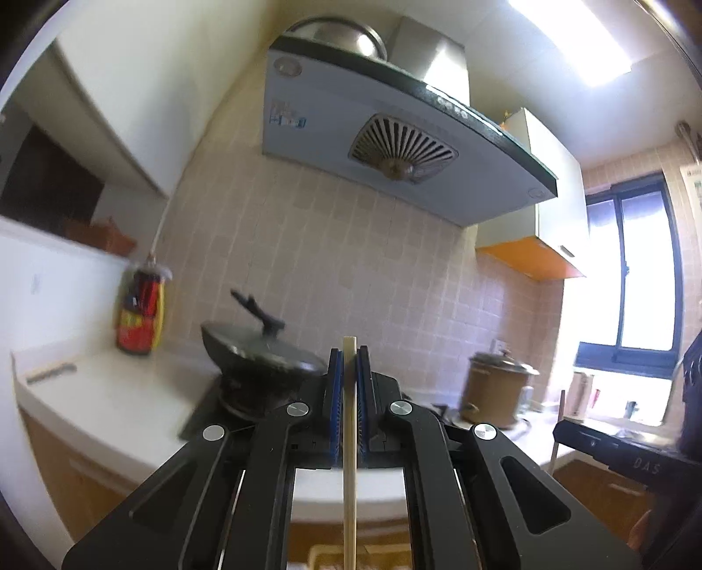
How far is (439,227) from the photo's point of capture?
1069 millimetres

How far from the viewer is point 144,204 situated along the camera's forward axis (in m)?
0.70

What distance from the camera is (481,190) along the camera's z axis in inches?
31.39

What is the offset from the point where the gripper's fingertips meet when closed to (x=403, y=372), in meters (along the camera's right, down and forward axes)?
(0.206, 0.281, 0.867)

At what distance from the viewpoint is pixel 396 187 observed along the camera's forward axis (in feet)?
3.14

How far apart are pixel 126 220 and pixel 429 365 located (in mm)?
1280

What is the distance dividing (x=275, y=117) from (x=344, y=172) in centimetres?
34.8

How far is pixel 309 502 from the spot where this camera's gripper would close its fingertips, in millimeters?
310

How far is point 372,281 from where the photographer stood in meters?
0.97

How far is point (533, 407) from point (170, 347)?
5.321 ft

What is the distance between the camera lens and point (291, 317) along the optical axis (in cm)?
88.3

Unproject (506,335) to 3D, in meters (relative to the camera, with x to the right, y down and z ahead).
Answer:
(0.780, 0.225, 1.175)

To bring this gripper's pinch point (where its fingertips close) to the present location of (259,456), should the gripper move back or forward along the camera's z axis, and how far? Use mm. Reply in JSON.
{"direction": "back", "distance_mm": 70}

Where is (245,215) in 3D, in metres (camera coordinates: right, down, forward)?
(-0.357, -0.254, 0.846)

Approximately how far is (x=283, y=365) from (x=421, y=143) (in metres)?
0.69

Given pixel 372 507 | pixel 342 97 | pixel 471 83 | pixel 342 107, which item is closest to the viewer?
pixel 372 507

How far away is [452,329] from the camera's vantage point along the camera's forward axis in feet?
3.51

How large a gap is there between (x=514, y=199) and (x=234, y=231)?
0.95m

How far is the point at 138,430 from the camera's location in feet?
0.93

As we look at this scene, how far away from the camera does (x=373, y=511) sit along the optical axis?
0.32 metres

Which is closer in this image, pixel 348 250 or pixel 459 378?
pixel 348 250

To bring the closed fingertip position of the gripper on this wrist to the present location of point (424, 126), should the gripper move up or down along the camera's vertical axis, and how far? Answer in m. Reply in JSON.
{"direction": "up", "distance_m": 0.474}

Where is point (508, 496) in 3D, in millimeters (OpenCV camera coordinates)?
(38, 50, 42)

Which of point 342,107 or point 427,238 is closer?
point 342,107

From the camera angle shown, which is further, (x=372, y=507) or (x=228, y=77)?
(x=228, y=77)

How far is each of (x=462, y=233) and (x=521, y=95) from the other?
85.6 cm

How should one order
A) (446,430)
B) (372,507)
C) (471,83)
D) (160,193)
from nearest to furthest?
(446,430) → (372,507) → (160,193) → (471,83)
